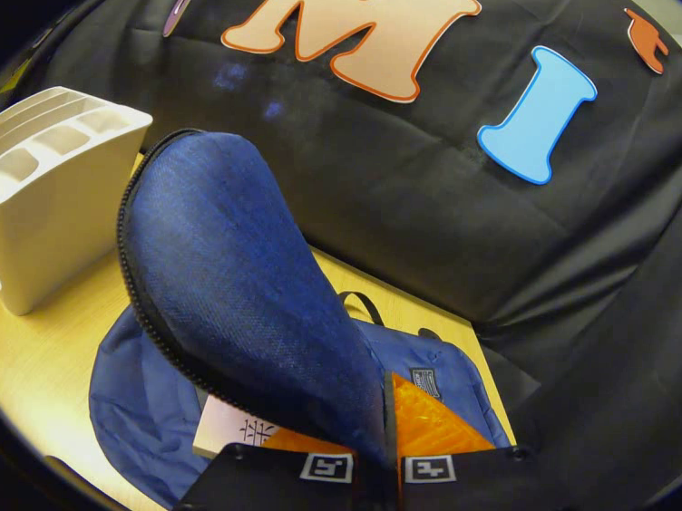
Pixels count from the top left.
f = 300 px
The distance from the camera to pixel (527, 409) exceeds that to pixel (350, 429) by 583 mm.
In this photo, of pixel (545, 400) and pixel (572, 116), the one closer to the camera is pixel (572, 116).
Looking through the camera, pixel (391, 203) is about 506 mm away.
